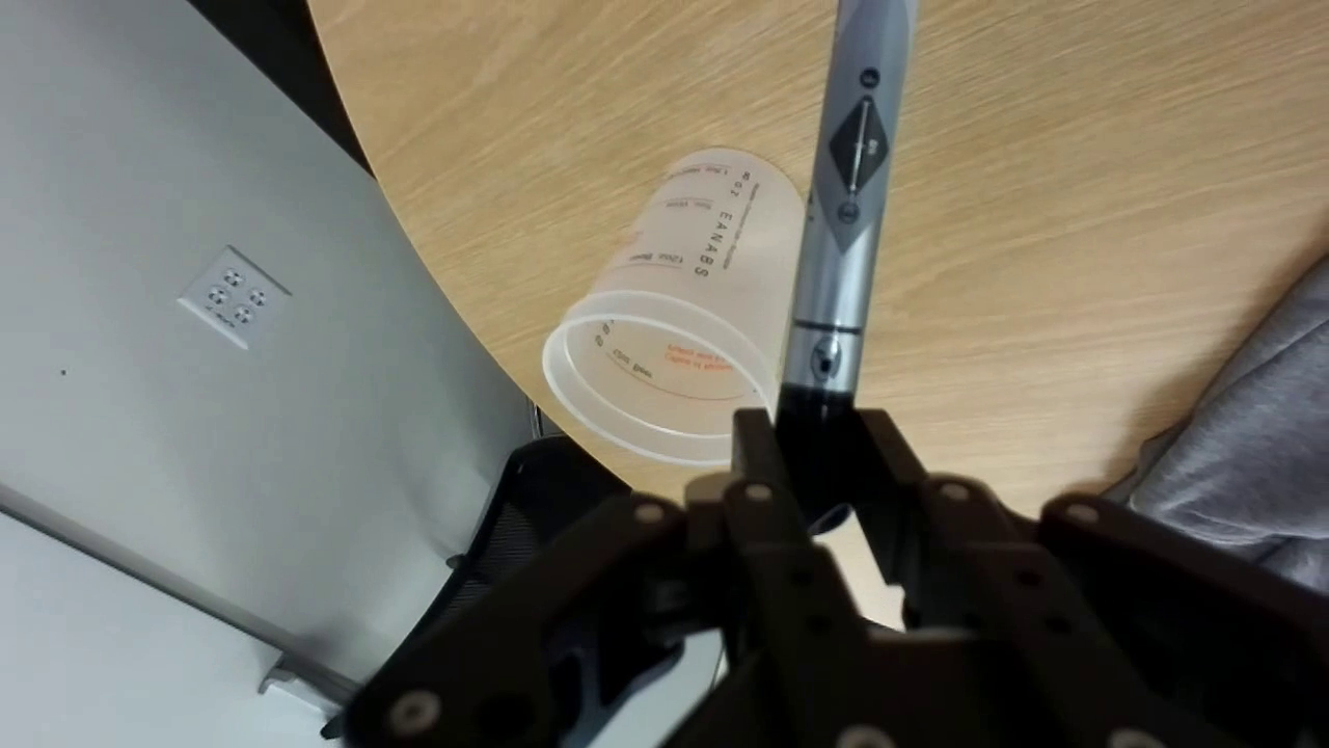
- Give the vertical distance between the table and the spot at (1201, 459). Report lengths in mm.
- 25 mm
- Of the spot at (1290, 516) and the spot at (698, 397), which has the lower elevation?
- the spot at (1290, 516)
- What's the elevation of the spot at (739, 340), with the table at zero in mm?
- 104 mm
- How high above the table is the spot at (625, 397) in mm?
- 94 mm
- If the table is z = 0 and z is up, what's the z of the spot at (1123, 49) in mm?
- 0 mm
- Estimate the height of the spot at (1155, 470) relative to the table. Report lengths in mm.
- 23 mm
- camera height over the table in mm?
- 268 mm
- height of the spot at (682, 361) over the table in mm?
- 70 mm
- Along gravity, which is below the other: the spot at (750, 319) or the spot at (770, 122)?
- the spot at (770, 122)
